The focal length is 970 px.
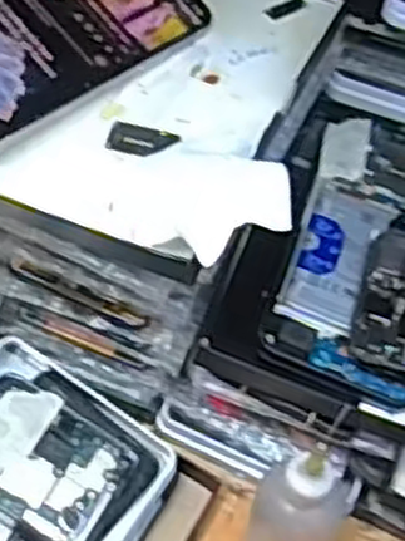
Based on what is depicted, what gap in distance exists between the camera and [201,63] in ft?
1.457

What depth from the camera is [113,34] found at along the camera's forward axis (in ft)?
1.398

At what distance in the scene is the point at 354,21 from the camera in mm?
495

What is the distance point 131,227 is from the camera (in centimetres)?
37.9

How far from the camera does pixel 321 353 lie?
43.8 cm

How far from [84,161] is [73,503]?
14.7 cm

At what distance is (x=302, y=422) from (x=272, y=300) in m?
0.056

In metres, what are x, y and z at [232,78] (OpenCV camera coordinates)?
(0.013, -0.087, 0.441)

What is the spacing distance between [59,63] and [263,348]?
0.154 meters

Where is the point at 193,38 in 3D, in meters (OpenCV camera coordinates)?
(-0.004, -0.108, 0.452)

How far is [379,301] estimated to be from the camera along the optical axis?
453 mm

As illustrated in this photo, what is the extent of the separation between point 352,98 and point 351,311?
129 mm

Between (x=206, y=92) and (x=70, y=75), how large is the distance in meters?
0.063

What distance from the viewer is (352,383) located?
436 mm

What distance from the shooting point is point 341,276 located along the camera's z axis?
0.459 metres

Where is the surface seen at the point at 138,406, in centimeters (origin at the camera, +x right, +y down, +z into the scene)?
(-3.1, 6.5, 46.6)

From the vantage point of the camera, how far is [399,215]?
0.488 metres

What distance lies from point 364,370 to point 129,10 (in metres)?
0.193
